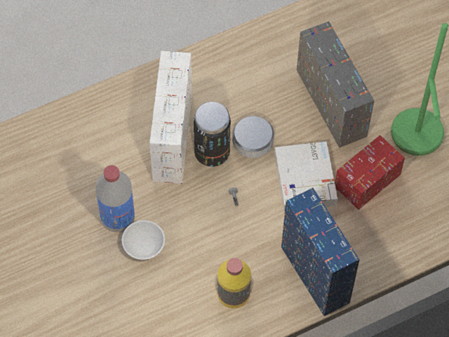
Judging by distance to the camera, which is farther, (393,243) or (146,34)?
(146,34)

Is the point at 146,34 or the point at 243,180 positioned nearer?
the point at 243,180

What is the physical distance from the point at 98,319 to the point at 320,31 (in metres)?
0.730

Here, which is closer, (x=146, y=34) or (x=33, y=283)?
(x=33, y=283)

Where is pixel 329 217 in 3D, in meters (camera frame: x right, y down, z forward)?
(0.193, 0.091, 2.563)

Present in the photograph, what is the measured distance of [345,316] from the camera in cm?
336.3

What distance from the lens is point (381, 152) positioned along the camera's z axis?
2780 millimetres

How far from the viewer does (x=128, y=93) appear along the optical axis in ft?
9.602

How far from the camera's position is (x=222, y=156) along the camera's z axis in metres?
2.816

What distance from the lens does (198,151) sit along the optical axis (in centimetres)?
280.5

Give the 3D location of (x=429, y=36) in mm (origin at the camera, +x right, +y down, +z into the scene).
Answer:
(442, -285, 2999)

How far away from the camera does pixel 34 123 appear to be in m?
2.890

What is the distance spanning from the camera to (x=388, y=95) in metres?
2.928

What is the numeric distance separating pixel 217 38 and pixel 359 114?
1.305 ft

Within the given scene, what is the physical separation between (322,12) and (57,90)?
0.919m

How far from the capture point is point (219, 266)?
2.639 m

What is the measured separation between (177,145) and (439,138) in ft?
1.846
